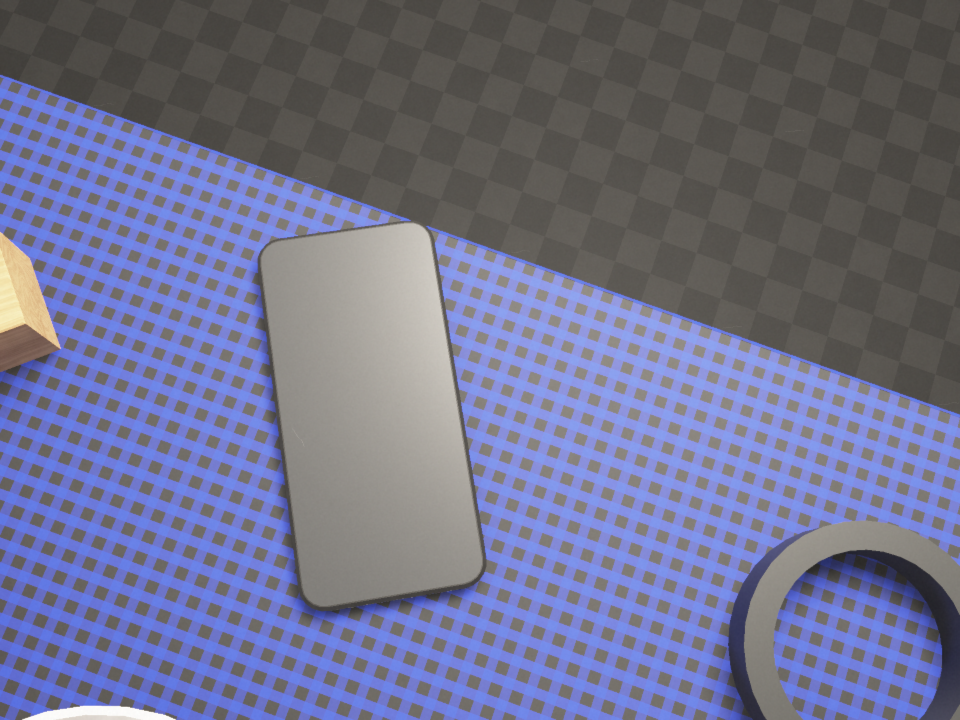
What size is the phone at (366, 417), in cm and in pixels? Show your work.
True size ≈ 15.6 cm
Edge pixels: (337, 230), (396, 599)
Apparent size = √((396 − 337)² + (599 − 230)²) = 374 px
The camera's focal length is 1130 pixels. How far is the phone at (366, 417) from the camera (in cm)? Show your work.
Depth = focal length × true size ÷ apparent size = 1130 × 15.6 ÷ 374 = 47.1 cm
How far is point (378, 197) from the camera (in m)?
1.461
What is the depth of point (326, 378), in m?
0.464
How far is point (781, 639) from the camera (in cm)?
45.5
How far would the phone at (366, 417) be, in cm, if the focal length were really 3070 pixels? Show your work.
Depth = focal length × true size ÷ apparent size = 3070 × 15.6 ÷ 374 = 128.1 cm
